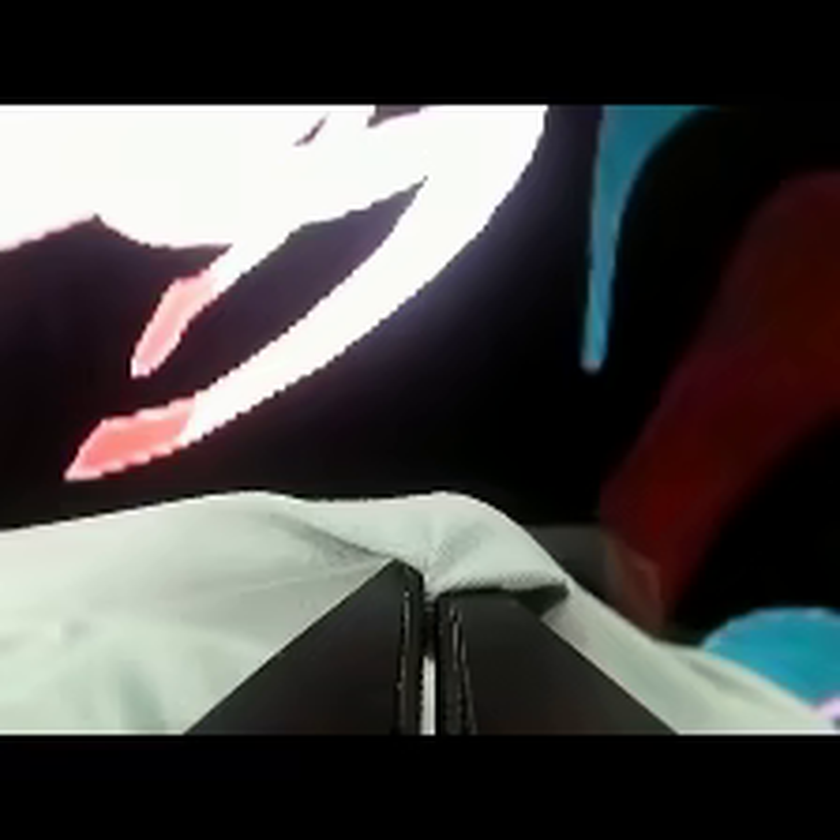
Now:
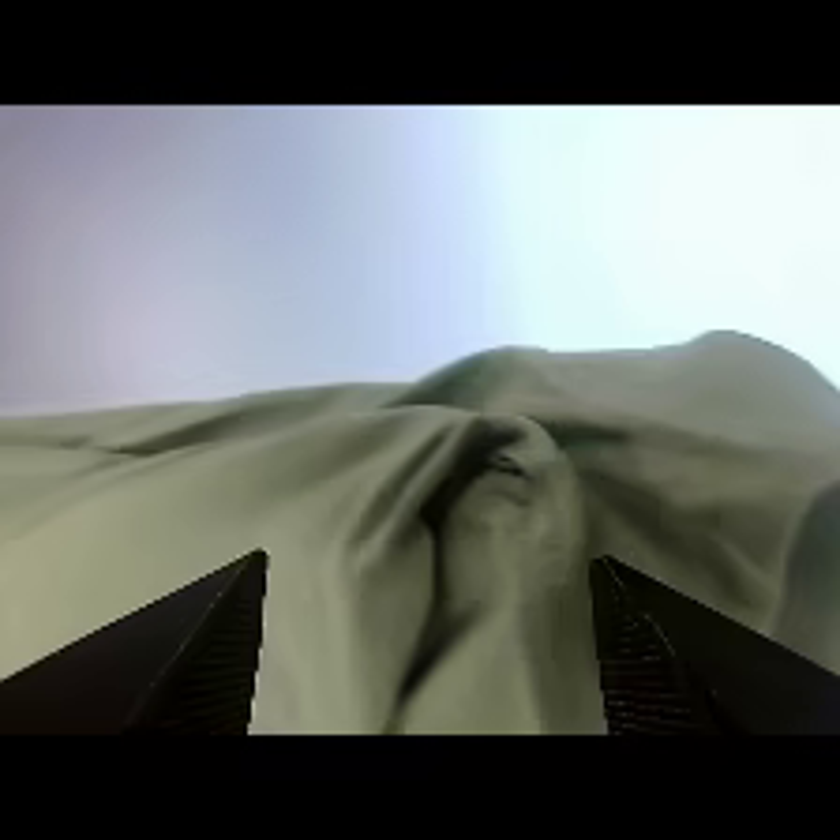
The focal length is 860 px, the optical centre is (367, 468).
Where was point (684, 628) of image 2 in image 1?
on the gripper
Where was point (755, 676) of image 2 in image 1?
on the gripper
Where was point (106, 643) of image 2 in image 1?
on the gripper
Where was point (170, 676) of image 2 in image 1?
on the gripper
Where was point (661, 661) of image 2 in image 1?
on the gripper
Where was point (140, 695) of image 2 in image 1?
on the gripper
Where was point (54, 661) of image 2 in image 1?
on the gripper
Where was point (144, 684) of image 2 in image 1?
on the gripper
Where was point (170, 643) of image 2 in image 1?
on the gripper
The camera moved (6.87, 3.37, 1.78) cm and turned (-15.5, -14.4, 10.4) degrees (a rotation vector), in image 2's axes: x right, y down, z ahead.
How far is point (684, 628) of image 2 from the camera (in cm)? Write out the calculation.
Match in image 1: it moves with the camera, so can't triangulate
Estimated depth ≈ 14.0 cm
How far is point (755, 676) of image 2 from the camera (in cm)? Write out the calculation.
Match in image 1: it moves with the camera, so can't triangulate
Estimated depth ≈ 11.9 cm
